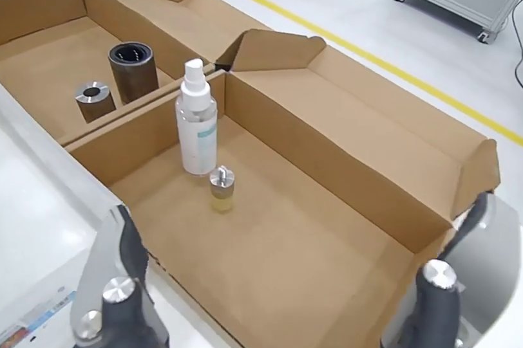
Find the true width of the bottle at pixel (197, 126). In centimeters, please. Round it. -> 4 centimeters
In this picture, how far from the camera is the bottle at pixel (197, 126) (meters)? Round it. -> 0.31 meters
